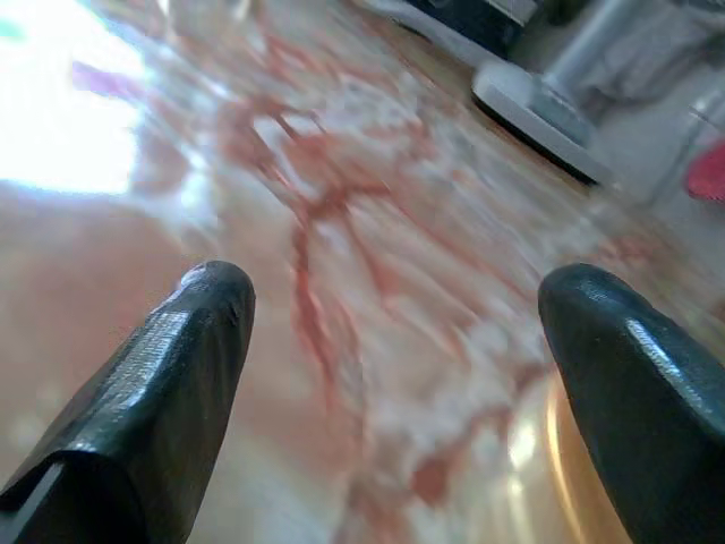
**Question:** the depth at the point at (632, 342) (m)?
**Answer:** approximately 0.072 meters

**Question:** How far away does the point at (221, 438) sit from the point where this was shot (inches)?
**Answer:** approximately 3.2 inches

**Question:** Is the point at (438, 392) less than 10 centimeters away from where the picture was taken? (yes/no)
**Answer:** no

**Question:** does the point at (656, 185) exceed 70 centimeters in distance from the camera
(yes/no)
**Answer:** yes

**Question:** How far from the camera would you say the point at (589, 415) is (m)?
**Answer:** approximately 0.081 meters

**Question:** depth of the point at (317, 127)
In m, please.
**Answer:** approximately 0.314 meters

